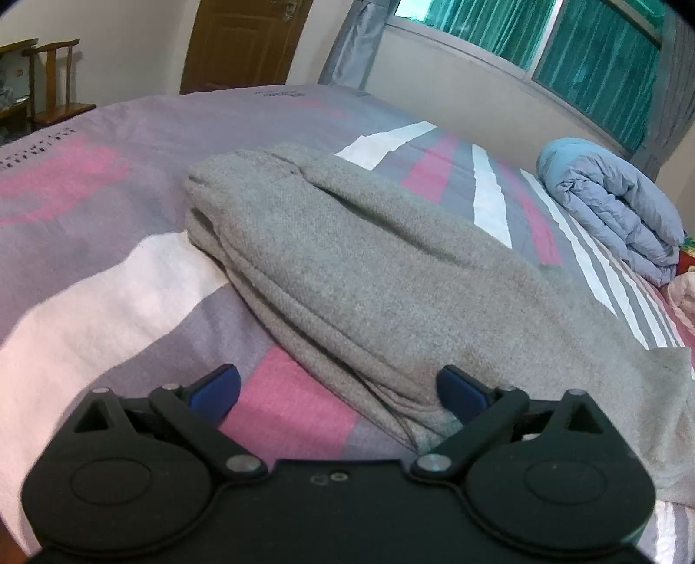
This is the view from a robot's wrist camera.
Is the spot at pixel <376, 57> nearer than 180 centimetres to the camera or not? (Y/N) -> Y
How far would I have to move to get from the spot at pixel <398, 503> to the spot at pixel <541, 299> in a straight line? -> The spot at pixel <398, 503> and the spot at pixel <541, 299> are 21 centimetres apart.
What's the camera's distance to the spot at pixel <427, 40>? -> The camera sees the spot at pixel <427, 40> at a depth of 118 centimetres.
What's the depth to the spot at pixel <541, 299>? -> The photo places the spot at pixel <541, 299> at a depth of 20 centimetres.
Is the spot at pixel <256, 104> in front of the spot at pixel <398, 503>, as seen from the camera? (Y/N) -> N
